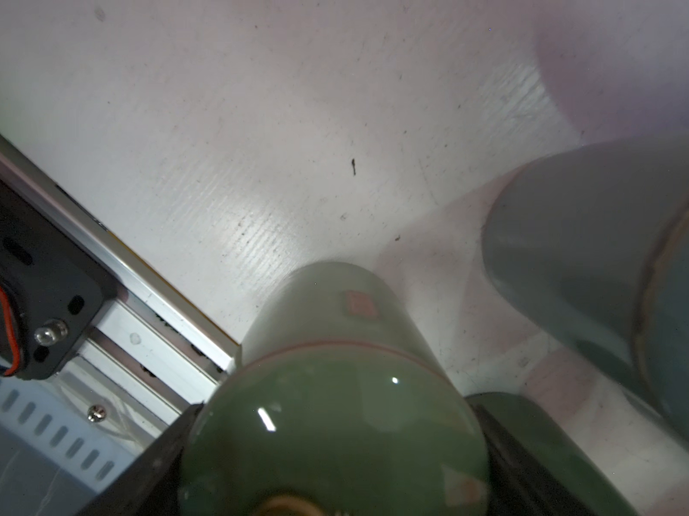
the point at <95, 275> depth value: 14.5 cm.
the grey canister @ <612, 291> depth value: 6.9 cm.
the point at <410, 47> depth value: 12.7 cm.
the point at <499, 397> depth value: 15.9 cm.
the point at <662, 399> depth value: 6.5 cm.
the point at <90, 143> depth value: 13.7 cm.
